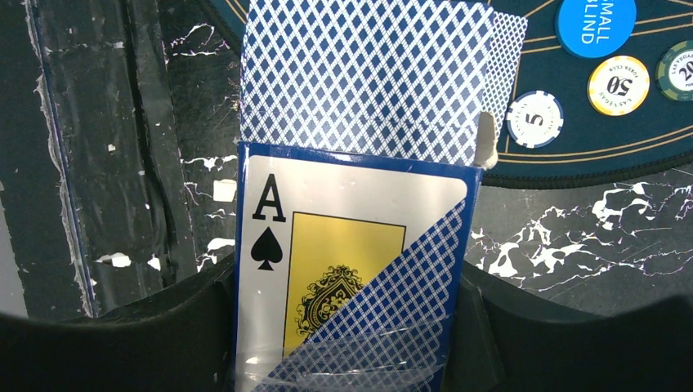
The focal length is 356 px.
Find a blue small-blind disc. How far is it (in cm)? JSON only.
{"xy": [595, 24], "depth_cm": 23.6}
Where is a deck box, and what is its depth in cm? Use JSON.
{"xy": [351, 245], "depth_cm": 9.6}
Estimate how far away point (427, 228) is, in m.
0.09
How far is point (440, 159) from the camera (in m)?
0.09
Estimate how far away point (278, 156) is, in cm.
9.4
